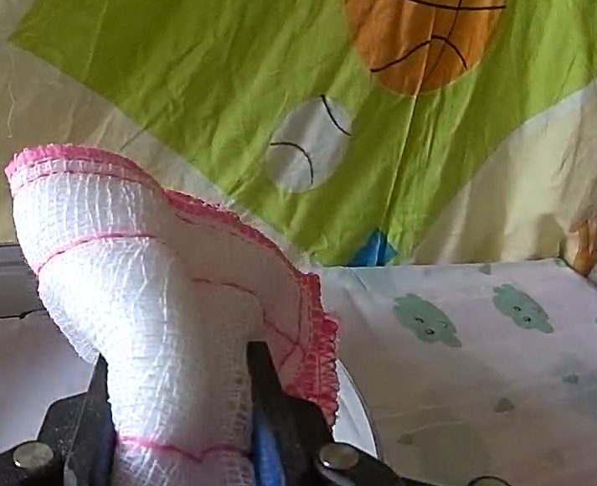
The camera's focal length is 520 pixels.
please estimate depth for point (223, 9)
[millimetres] 309
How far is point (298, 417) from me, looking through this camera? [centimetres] 9.4
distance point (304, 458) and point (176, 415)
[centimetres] 2.3
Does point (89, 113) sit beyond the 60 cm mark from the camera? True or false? False
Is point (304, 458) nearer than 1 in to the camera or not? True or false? False
